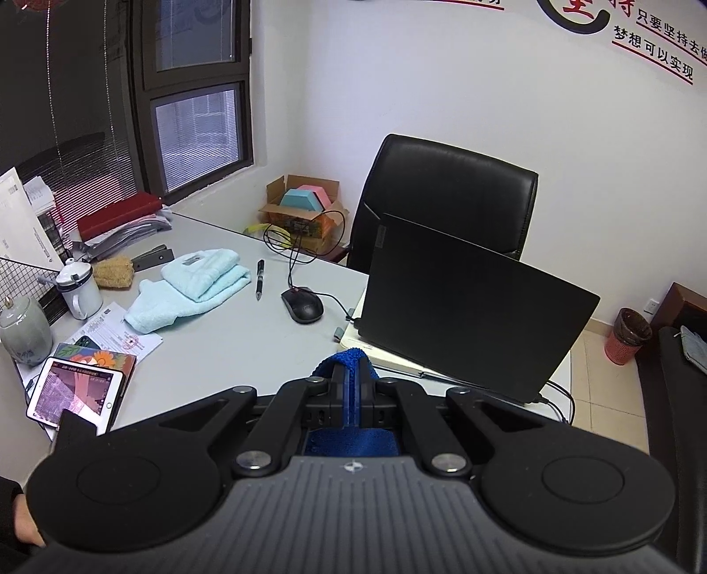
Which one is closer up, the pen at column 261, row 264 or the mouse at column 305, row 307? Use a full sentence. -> Out of the pen at column 261, row 264 and the mouse at column 305, row 307, closest to the camera is the mouse.
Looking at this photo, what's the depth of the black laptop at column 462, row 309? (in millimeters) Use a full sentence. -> The distance from the camera to the black laptop at column 462, row 309 is 421 millimeters.
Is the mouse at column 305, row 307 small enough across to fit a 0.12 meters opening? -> yes
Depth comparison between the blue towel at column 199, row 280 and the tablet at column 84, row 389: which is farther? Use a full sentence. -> Of the blue towel at column 199, row 280 and the tablet at column 84, row 389, the more distant from the viewpoint is the blue towel.
